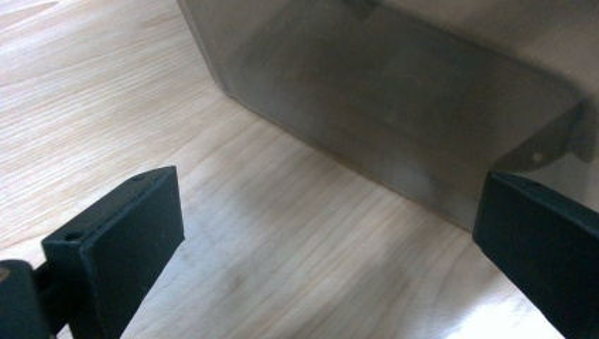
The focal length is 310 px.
How far is the surface at 27,171 from where the picture was taken? (in cm) Just the number.
=> 14.2
Which is closer: the surface at 2,100, the surface at 250,201?
=> surface at 250,201
Check: the surface at 116,61 nearer than 25 cm to camera?
=> yep
